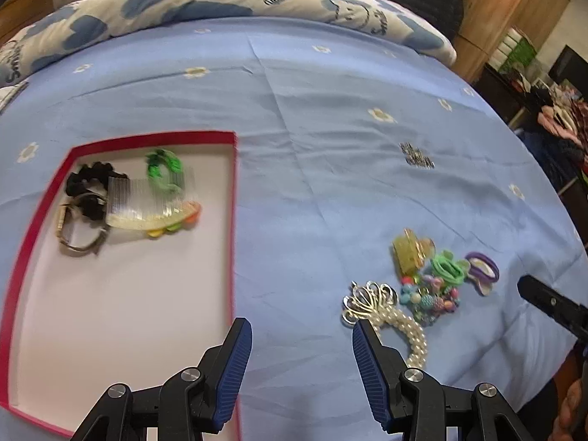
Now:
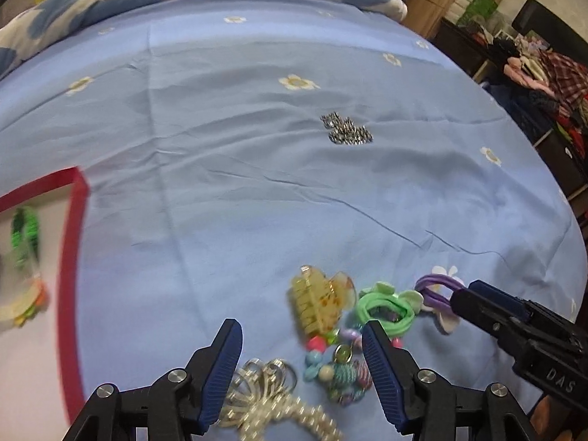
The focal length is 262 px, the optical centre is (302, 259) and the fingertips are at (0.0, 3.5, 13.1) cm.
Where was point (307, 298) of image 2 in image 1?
[408, 247]
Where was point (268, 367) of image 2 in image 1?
[382, 289]
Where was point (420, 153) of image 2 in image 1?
[466, 181]
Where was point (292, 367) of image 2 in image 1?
[395, 292]
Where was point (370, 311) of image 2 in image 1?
[440, 266]
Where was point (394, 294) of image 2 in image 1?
[452, 260]
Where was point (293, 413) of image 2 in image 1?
[397, 319]
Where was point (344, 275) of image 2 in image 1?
[428, 239]
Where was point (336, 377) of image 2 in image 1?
[422, 302]
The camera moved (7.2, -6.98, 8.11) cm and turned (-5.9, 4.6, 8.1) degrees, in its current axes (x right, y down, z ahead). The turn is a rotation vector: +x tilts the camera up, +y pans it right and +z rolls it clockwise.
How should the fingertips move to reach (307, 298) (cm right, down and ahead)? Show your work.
Same point in image 1: (408, 247)
Lens distortion: small
With the camera's turn undone = (408, 247) rotated by (5.9, -4.6, -8.1) degrees = (381, 207)
Parallax in y = 207 − 298 = -91 px
Pixels from centre = 207 − 259 = -52 px
Depth = (focal length × move down − pixels from centre × move ahead) / parallax = (262 × (-6.98) − (-52) × 8.11) / (-91) = (-1828.76 − (-421.72)) / (-91) = -1407.04 / (-91) = 15.5 cm
Right of the camera = (x − centre x) × depth / focal length = (307 − 302) × 15.5 / 262 = 0.3 cm
Down from the camera = (y − centre y) × depth / focal length = (298 − 259) × 15.5 / 262 = 2.3 cm
Offset = (right, down, depth) − fingertips = (0.3, 2.3, 15.5) − (0.0, 3.5, 13.1) = (0.3, -1.2, 2.4) cm
If I closed now, would that point be between the fingertips? no
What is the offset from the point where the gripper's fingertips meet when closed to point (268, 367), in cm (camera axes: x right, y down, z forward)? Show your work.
Same point in image 1: (382, 289)
Lens distortion: small
With the camera's turn undone = (382, 289) rotated by (5.9, -4.6, -8.1) degrees = (361, 252)
Parallax in y = 252 − 367 = -115 px
Pixels from centre = 252 − 259 = -7 px
Depth = (focal length × move down − pixels from centre × move ahead) / parallax = (262 × (-6.98) − (-7) × 8.11) / (-115) = (-1828.76 − (-56.77)) / (-115) = -1771.99 / (-115) = 15.4 cm
Right of the camera ≈ -2.1 cm
Down from the camera ≈ 6.8 cm
Offset = (right, down, depth) − fingertips = (-2.1, 6.8, 15.4) − (0.0, 3.5, 13.1) = (-2.1, 3.3, 2.3) cm
If I closed now, would that point be between the fingertips? no
